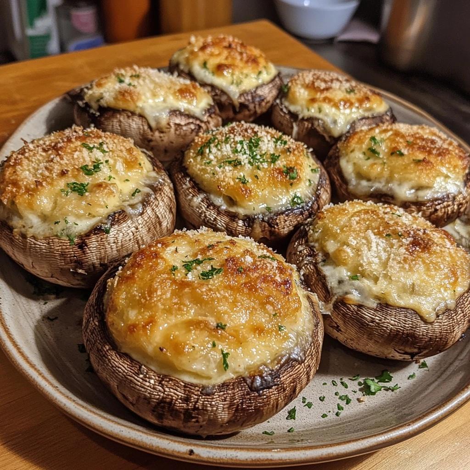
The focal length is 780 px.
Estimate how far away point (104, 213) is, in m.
0.275
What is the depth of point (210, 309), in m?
0.241
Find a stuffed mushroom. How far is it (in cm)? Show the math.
Location: (203, 333)
Edge pixels: (83, 324), (320, 340)
Size in pixels = sqrt((320 - 83)**2 + (340 - 324)**2) = 238 px
Real size ~ 7.3 cm
Depth = focal length * real size / size in pixels = 780 * 7.3 / 238 = 23.9 cm
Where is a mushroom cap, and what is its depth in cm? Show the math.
Location: (188, 394)
Edge pixels: (92, 365), (295, 394)
Size in pixels = sqrt((295 - 92)**2 + (394 - 365)**2) = 205 px
Real size ~ 6.2 cm
Depth = focal length * real size / size in pixels = 780 * 6.2 / 205 = 23.6 cm
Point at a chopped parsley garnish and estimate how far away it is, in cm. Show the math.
Location: (195, 263)
Edge pixels: (182, 267), (215, 258)
Size in pixels = sqrt((215 - 182)**2 + (267 - 258)**2) = 34 px
Real size ~ 1.1 cm
Depth = focal length * real size / size in pixels = 780 * 1.1 / 34 = 25.2 cm
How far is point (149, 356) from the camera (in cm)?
23.6
